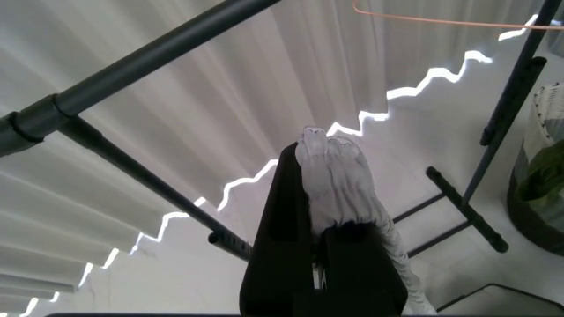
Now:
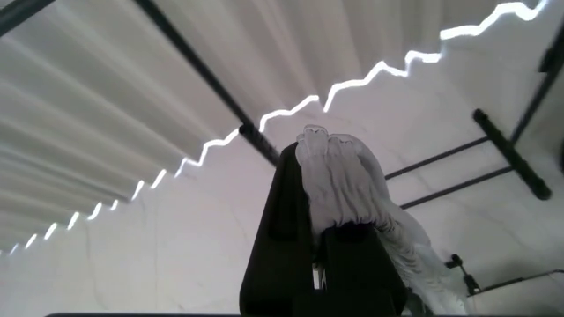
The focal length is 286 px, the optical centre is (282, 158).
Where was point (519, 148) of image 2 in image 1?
[473, 205]
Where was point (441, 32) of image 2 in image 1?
[387, 93]
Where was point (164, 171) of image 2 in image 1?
[116, 250]
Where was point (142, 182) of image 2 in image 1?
[90, 265]
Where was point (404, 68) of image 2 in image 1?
[358, 127]
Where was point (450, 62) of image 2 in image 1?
[399, 121]
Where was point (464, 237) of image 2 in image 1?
[440, 298]
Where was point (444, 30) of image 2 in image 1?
[389, 91]
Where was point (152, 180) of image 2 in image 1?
[102, 262]
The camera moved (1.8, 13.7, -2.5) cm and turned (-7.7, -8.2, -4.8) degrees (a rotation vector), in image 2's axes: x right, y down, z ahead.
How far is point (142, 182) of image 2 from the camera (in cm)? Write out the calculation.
Match in image 1: (90, 265)
Lens distortion: too large to triangulate
Depth by eye ≈ 173.5 cm
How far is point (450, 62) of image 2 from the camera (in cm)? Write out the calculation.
Match in image 1: (399, 121)
Lens distortion: small
With the camera's turn undone = (399, 121) rotated by (7.7, 8.2, 4.8) degrees = (459, 90)
Shift in y = 90 − 62 = 28 px
Pixels from centre = 90 − 158 = -68 px
Depth = (focal length × move down − pixels from centre × move ahead) / shift = (286 × 13.7 − (-68) × (-2.5)) / 28 = (3918.2 − 170) / 28 = 3748.2 / 28 = 133.9 cm
